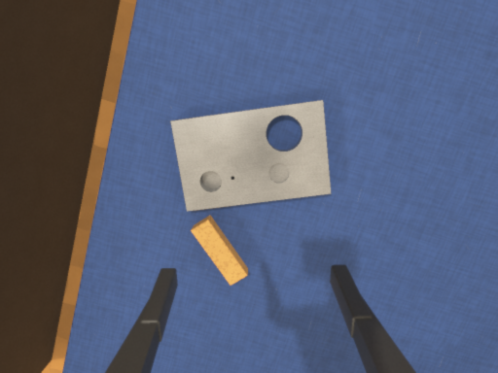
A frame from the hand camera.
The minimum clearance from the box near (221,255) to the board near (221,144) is 13 mm.
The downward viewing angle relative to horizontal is 77°.
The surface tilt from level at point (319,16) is 0°.
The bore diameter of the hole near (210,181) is 26 mm.
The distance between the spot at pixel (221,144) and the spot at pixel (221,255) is 140 mm.
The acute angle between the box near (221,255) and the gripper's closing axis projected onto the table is 58°.
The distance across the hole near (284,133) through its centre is 42 mm.
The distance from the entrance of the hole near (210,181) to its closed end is 18 mm.
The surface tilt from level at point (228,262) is 0°.
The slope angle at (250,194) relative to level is 0°.
